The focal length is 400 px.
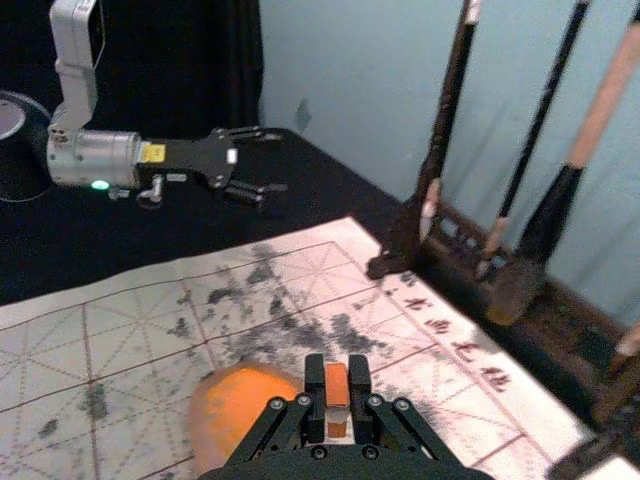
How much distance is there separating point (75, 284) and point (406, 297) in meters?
0.364

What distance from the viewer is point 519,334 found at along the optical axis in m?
0.395

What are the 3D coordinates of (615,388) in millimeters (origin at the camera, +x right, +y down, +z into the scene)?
(202, 101, 265)

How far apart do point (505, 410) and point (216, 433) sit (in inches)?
9.12

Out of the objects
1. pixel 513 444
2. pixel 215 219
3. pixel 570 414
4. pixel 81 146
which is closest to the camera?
pixel 513 444

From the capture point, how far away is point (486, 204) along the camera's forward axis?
1.617 feet

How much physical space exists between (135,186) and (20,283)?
6.90 inches

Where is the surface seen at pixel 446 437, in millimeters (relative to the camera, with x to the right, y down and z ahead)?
(100, 152, 302)

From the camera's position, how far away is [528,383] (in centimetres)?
34.6

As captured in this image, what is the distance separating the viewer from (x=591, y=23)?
35.5 cm

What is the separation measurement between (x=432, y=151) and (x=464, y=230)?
0.086 m

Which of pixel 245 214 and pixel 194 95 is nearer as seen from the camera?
pixel 245 214

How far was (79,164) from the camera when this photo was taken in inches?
14.43

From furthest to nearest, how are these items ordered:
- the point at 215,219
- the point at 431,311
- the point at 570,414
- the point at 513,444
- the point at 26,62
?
the point at 26,62
the point at 215,219
the point at 431,311
the point at 570,414
the point at 513,444

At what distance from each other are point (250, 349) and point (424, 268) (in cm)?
23.5

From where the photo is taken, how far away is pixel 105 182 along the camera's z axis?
0.382 metres

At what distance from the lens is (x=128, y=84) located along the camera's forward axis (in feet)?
2.885

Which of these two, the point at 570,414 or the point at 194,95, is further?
the point at 194,95

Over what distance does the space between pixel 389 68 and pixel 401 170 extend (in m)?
0.153

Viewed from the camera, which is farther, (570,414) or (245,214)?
(245,214)

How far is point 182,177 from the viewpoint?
1.298ft

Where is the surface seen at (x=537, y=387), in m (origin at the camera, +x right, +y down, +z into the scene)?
(0.193, 0.129, 0.342)

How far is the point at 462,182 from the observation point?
0.518m
